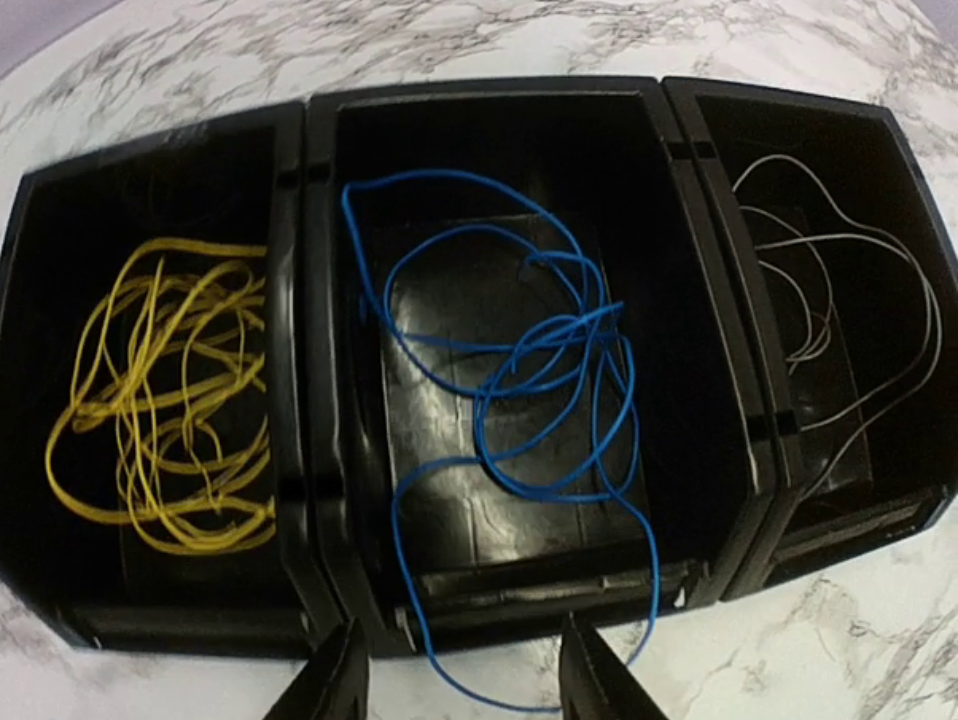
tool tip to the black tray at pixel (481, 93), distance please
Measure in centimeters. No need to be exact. Roughly 15 centimeters.
